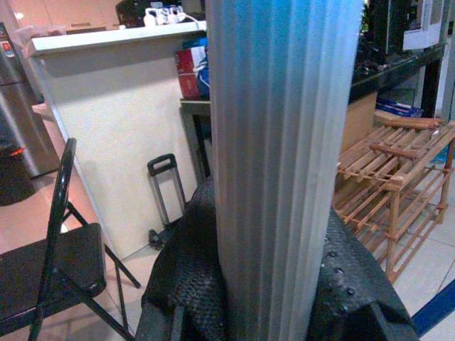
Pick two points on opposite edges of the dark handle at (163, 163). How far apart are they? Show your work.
Physical span ~ 13.8 cm
Edges: (148, 169), (175, 159)
Apparent span = sqrt((175 - 148)**2 + (169 - 159)**2) = 29 px
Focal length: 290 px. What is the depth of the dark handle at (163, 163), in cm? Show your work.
Distance from the camera = focal length * physical span / apparent span = 290 * 13.8 / 29 = 138.0 cm
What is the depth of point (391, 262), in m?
0.912
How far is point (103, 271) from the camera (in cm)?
82.9
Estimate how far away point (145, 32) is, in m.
1.087
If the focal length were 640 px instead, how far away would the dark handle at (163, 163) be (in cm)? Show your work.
Distance from the camera = focal length * physical span / apparent span = 640 * 13.8 / 29 = 304.6 cm
